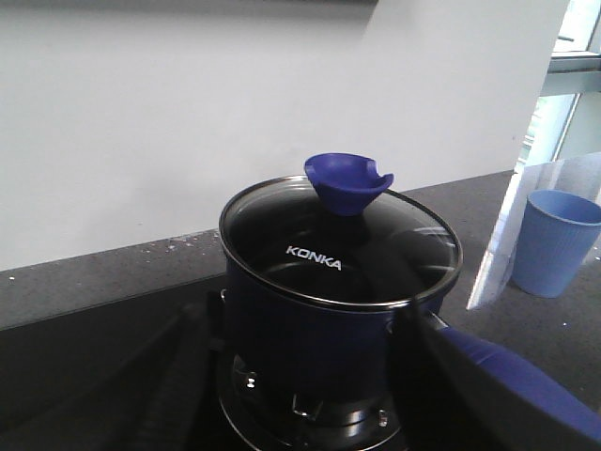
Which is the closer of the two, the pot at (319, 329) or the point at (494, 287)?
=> It looks like the pot at (319, 329) is nearer.
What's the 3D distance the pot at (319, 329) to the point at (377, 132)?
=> 43.8cm or so.
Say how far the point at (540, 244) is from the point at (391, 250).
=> About 28.4cm apart.
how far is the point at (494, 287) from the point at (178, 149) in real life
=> Estimated: 38.9cm.
